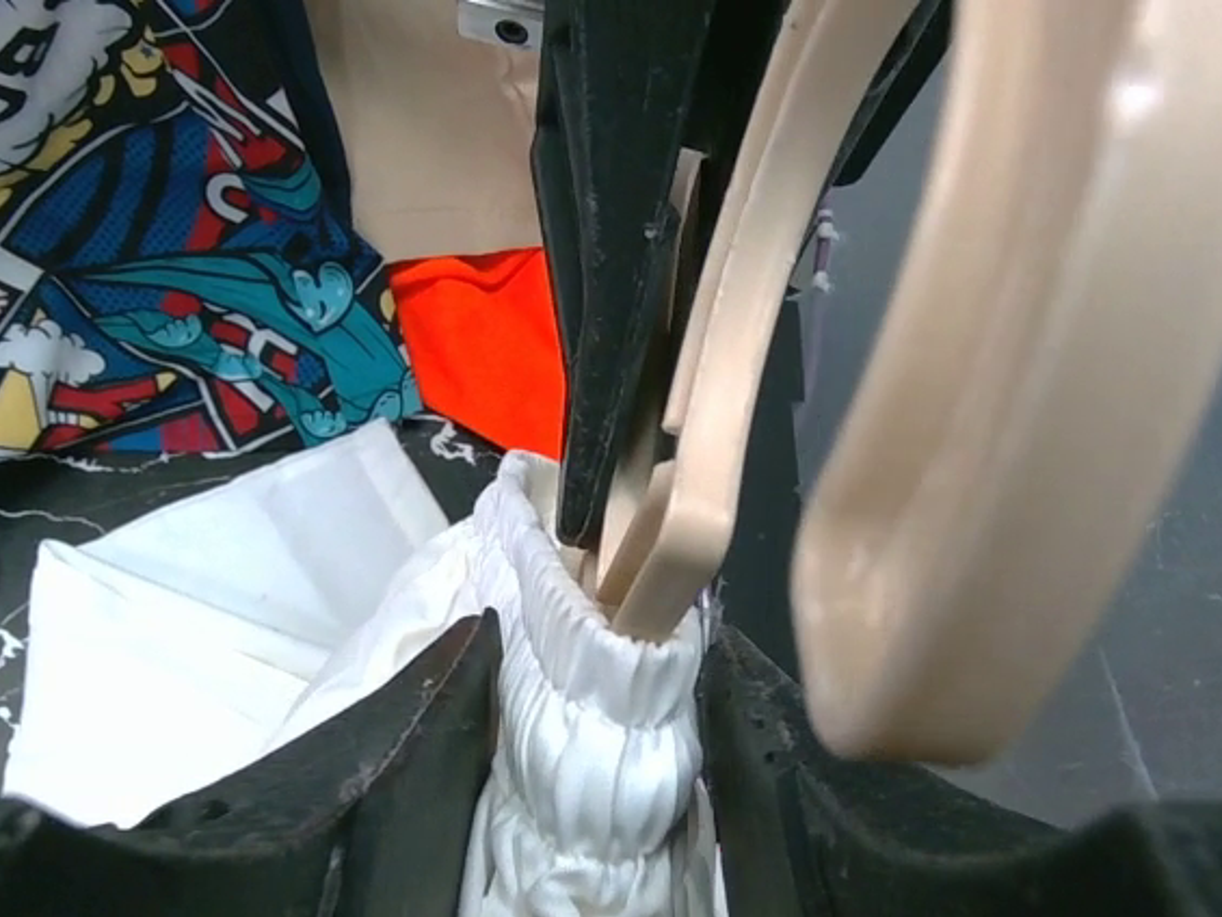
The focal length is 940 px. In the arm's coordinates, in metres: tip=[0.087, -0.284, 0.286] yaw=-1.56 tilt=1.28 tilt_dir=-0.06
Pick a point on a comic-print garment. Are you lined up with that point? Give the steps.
Comic-print garment: pixel (44, 260)
Where the gripper would land if it went straight down: (596, 639)
Gap right in the image: about -0.193 m
Gap up in the image: about 0.214 m
Image right, in the arm's axes = (cos(yaw), sin(yaw)) = (cos(-1.56), sin(-1.56)) = (0.011, -1.000)
Image up, in the arm's axes = (-sin(yaw), cos(yaw)) = (1.000, 0.011)
Move = gap right * image right + gap up * image up = -0.193 * (0.011, -1.000) + 0.214 * (1.000, 0.011) = (0.212, 0.195) m
Goal = tip + move = (0.087, -0.284) + (0.212, 0.195) = (0.299, -0.089) m
Distance to move = sqrt(0.212^2 + 0.195^2) = 0.288 m
Lined up (within 0.02 m)? 0.288 >= 0.02, so no
